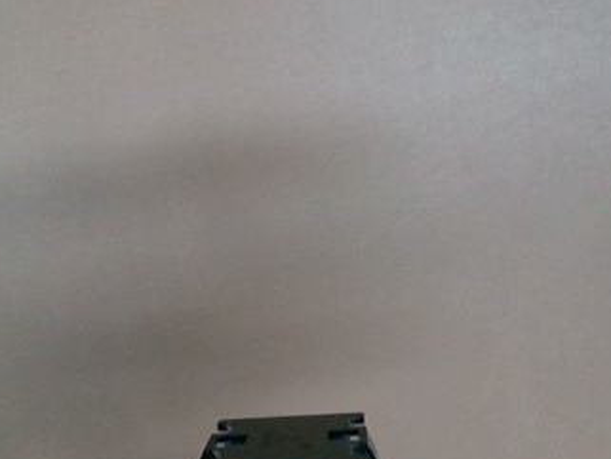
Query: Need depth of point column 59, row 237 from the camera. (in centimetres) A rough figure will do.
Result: 37 cm
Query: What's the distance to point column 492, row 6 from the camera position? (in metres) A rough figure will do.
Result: 0.34 m
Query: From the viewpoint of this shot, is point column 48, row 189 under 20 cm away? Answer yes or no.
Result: no
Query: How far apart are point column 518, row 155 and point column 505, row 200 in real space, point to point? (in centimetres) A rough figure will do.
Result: 2 cm
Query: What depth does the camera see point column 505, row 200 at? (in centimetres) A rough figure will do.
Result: 36 cm
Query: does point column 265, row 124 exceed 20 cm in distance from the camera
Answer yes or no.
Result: yes
